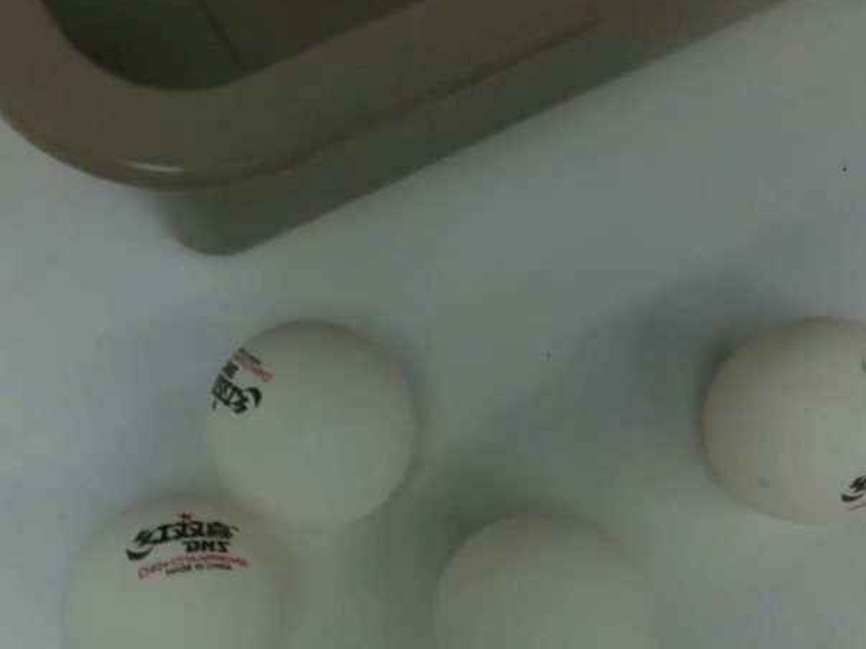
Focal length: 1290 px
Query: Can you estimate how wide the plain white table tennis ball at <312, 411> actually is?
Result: approximately 38 mm
